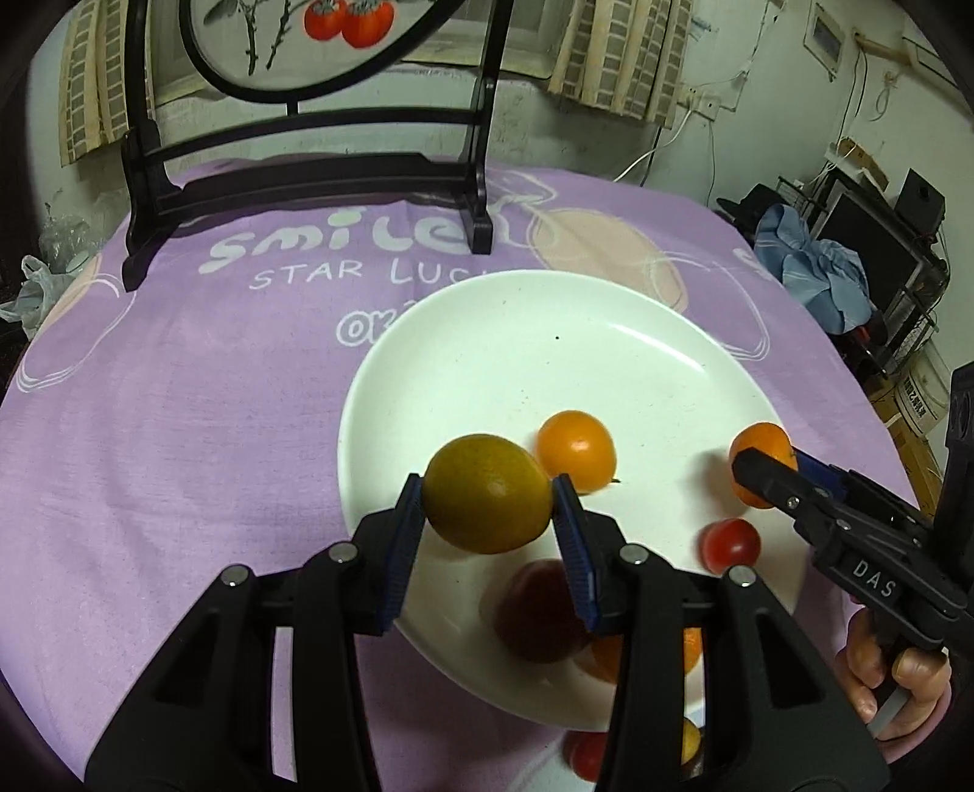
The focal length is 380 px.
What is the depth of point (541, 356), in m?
0.23
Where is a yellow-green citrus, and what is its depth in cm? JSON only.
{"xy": [487, 494], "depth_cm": 9.8}
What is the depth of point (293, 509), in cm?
14.6
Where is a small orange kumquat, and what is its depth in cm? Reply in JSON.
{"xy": [577, 449], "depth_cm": 15.0}
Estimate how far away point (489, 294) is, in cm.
22.0
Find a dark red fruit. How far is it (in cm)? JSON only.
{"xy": [536, 613], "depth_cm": 10.1}
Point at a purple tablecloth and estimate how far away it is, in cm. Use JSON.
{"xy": [183, 427], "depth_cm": 15.4}
